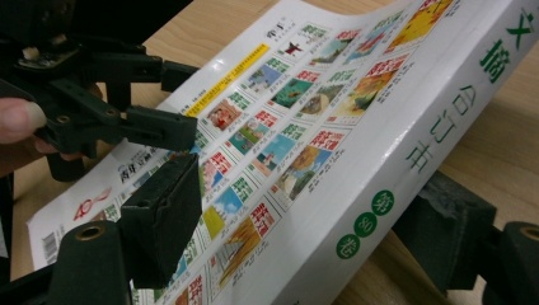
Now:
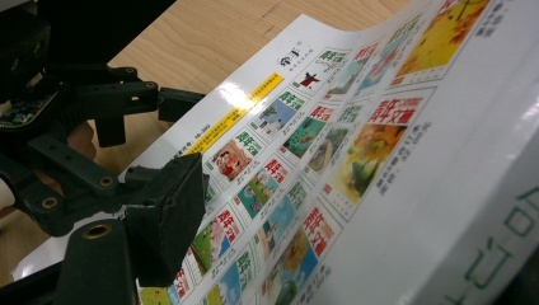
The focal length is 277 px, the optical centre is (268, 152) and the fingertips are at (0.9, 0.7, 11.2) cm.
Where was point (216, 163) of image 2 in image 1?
[210, 119]
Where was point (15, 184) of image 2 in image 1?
[40, 104]
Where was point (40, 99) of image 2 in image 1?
[62, 53]
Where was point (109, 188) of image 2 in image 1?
[113, 118]
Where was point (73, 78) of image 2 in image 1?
[90, 45]
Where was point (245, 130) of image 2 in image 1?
[236, 90]
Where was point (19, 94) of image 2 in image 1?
[45, 47]
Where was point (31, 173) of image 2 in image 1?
[51, 99]
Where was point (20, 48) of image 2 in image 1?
[51, 3]
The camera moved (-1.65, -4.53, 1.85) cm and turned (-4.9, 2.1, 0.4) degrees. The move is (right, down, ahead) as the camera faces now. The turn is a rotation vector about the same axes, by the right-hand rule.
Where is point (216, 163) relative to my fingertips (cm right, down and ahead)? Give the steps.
Match in image 1: (210, 119)
Lens distortion: small
With the camera's turn undone = (210, 119) rotated by (4.9, -2.1, -0.4) degrees = (198, 95)
Parallax in y = 95 - 163 = -68 px
Pixels from centre = 95 - 152 = -57 px
Depth = (focal length × move down - pixels from centre × move ahead) / parallax = (277 × (-4.53) - (-57) × 1.85) / (-68) = (-1254.81 - (-105.45)) / (-68) = -1149.36 / (-68) = 16.9 cm
Right of the camera = (x - centre x) × depth / focal length = (216 - 268) × 16.9 / 277 = -3.2 cm
Down from the camera = (y - centre y) × depth / focal length = (163 - 152) × 16.9 / 277 = 0.7 cm
Offset = (right, down, depth) - fingertips = (-3.2, 0.7, 16.9) - (0.9, 0.7, 11.2) = (-4.1, 0.0, 5.7) cm
Between the fingers? no
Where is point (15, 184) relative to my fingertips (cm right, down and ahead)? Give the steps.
Match in image 1: (40, 104)
Lens distortion: small
With the camera's turn undone = (40, 104) rotated by (4.9, -2.1, -0.4) degrees = (17, 79)
Parallax in y = 79 - 184 = -105 px
Pixels from centre = 79 - 152 = -73 px
Depth = (focal length × move down - pixels from centre × move ahead) / parallax = (277 × (-4.53) - (-73) × 1.85) / (-105) = (-1254.81 - (-135.05)) / (-105) = -1119.76 / (-105) = 10.7 cm
Right of the camera = (x - centre x) × depth / focal length = (15 - 268) × 10.7 / 277 = -9.8 cm
Down from the camera = (y - centre y) × depth / focal length = (184 - 152) × 10.7 / 277 = 1.2 cm
Offset = (right, down, depth) - fingertips = (-9.8, 1.2, 10.7) - (0.9, 0.7, 11.2) = (-10.7, 0.5, -0.5) cm
Between the fingers? no
